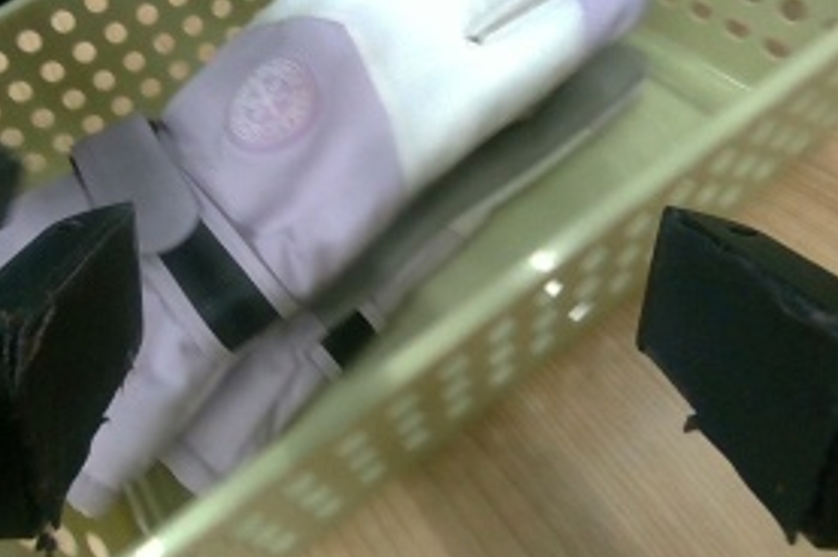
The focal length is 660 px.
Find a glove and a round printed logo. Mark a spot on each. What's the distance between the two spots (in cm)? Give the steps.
Glove: pixel (452, 10), depth ≈ 20.0 cm
Round printed logo: pixel (270, 110), depth ≈ 19.7 cm
Offset across the image ≈ 6.3 cm
Depth offset = 20.0 − 19.7 = 0.3 cm
Total distance = √(offset across the image² + depth offset²) = √(6.3² + 0.3²) = 6.3 cm
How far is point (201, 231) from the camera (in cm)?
18.0
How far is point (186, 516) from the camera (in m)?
0.123
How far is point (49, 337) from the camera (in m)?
0.070
